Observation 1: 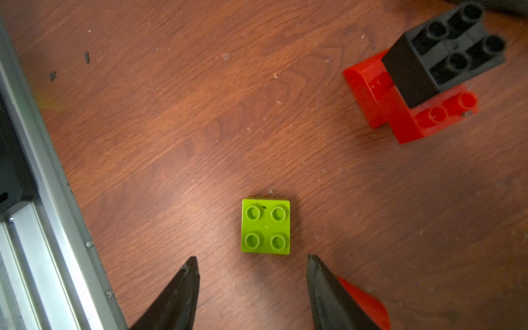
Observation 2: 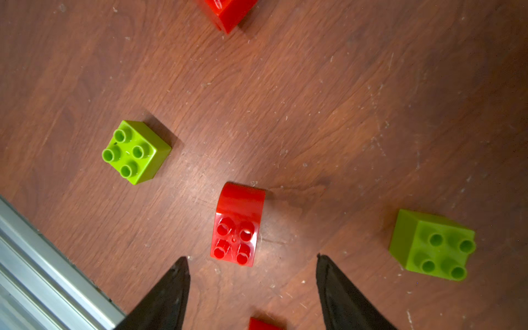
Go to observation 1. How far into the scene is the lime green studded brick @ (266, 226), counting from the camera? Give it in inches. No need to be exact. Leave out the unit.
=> 5
